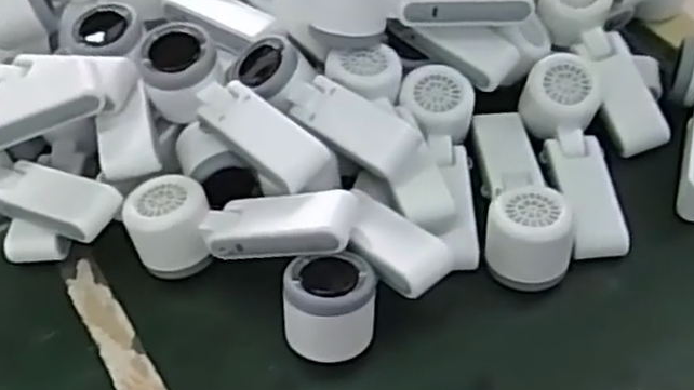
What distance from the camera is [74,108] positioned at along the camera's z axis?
571 millimetres

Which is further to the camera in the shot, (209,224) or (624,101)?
(624,101)

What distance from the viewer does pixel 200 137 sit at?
0.601 metres

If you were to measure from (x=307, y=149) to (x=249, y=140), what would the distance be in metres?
0.043

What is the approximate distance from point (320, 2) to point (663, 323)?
337mm

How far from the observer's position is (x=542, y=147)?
0.631 m

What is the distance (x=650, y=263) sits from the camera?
574 mm

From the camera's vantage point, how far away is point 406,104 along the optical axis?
2.041 ft

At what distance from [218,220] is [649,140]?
340 millimetres

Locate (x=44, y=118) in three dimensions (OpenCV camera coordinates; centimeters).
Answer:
(-20.9, -5.2, 57.0)

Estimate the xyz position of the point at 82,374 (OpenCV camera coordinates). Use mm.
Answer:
(-176, 120, 539)

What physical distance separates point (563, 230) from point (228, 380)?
0.243 metres

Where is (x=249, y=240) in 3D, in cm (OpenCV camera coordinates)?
(-6.4, 3.0, 53.7)

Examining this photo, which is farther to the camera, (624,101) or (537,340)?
(624,101)

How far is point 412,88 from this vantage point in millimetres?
632

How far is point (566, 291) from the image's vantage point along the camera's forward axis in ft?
1.851

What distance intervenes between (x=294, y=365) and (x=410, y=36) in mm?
282

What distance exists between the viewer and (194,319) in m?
0.564

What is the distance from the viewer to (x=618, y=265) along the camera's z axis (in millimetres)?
584

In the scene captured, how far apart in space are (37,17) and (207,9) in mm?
141

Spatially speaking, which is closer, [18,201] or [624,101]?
[18,201]
